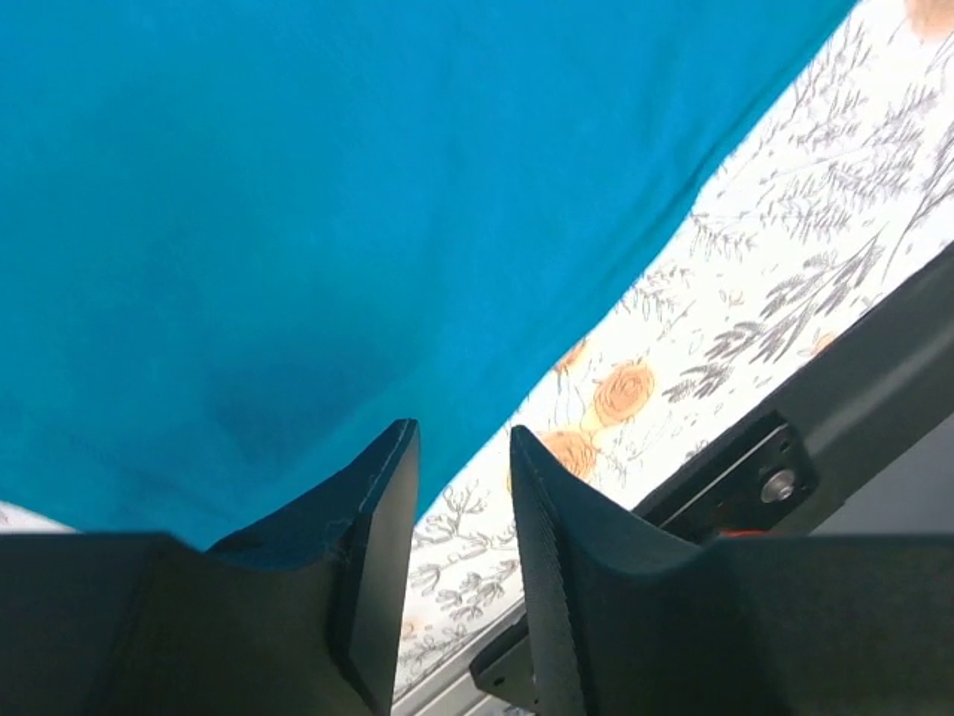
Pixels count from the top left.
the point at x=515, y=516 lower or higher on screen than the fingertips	lower
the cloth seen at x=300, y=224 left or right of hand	left
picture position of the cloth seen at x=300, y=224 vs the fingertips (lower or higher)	higher
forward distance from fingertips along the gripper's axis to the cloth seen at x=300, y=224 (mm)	45
